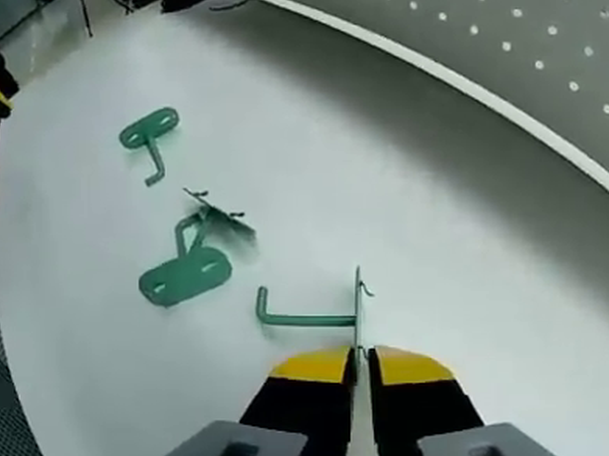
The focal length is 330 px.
How far does the white counter at <464, 229> sit from point <379, 33>? about 18.6 centimeters
Work out how far the white counter at <464, 229> is from the camera's viewpoint. about 15.1 centimeters
Looking at this photo, what's the depth of point <536, 209>? about 15.0 centimeters
Distance from camera: which is greater, point <460, 198> or the green hook at <315, 321>? point <460, 198>
Could you estimate how far point <419, 195> is from the camera? about 16.4 centimeters
Do you think point <189, 355> or point <379, 33> is closer to the camera? point <189, 355>
how far away is point <471, 198> from the camera in this shot about 15.9 centimeters
